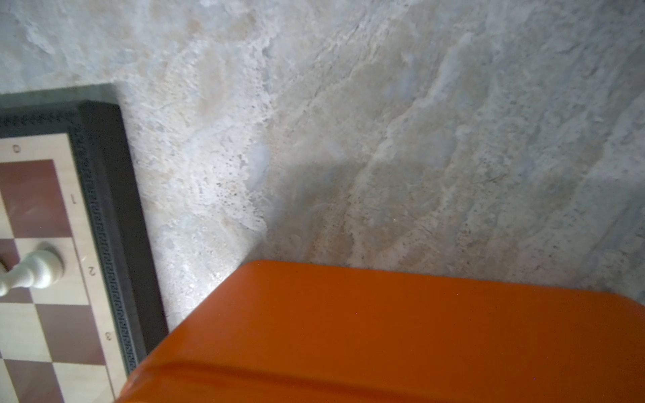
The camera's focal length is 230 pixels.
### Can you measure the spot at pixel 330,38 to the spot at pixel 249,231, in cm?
About 8cm.

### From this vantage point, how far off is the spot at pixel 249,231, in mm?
104mm from the camera.

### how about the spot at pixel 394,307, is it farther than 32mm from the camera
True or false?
true

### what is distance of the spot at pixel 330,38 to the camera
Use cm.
Its depth is about 8cm.

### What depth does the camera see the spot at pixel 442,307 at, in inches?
Roughly 3in.

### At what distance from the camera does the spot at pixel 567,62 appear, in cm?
I'd estimate 8cm.

